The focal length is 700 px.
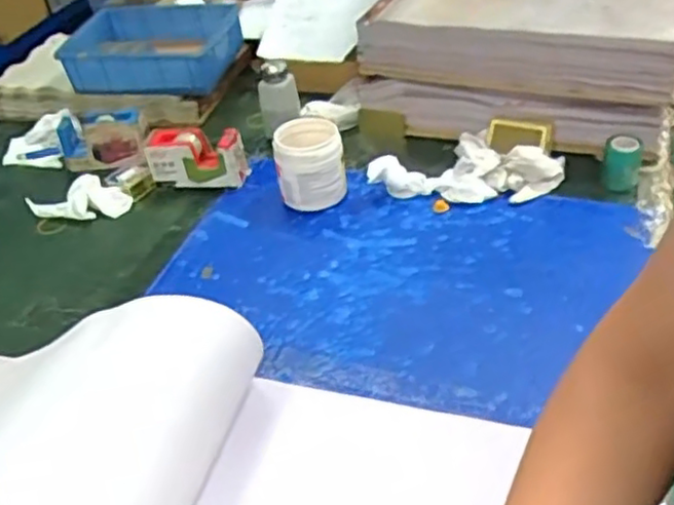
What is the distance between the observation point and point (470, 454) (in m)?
0.664

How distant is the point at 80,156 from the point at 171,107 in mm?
174

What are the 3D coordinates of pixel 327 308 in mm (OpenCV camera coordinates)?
(-12, 69, 862)

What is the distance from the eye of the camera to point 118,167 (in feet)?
3.626

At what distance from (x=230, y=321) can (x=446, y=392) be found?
0.242 m

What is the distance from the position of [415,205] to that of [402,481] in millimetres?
458

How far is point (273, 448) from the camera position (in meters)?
0.678

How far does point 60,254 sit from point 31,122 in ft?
1.267

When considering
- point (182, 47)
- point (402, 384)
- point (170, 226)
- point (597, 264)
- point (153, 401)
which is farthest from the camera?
point (182, 47)

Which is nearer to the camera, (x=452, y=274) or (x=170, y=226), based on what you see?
(x=452, y=274)

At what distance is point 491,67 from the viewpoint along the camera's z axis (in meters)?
1.040

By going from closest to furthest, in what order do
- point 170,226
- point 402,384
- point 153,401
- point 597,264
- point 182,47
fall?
point 153,401, point 402,384, point 597,264, point 170,226, point 182,47

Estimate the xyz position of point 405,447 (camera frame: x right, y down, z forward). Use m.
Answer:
(0.066, 0.188, 0.680)

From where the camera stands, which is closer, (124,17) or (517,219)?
(517,219)

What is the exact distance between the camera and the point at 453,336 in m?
0.812

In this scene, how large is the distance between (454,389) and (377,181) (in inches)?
14.46

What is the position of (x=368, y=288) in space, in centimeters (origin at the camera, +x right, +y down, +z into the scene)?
(4.0, 4.6, 88.2)

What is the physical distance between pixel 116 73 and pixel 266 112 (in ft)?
0.858

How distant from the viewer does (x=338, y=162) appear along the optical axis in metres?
0.986

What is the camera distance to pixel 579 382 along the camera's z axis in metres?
0.394

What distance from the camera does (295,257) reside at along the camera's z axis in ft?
3.084

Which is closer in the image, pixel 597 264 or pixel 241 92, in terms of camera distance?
pixel 597 264

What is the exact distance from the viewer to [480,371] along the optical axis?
30.20 inches
